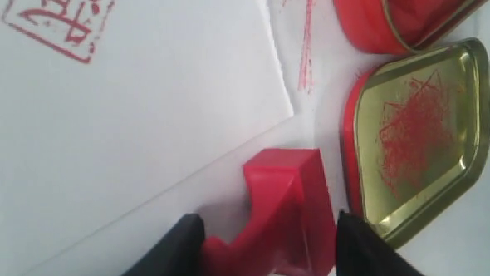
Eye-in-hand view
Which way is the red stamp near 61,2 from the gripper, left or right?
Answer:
left
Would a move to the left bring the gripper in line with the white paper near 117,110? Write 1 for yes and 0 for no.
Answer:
1
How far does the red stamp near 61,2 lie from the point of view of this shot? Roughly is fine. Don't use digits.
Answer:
four inches
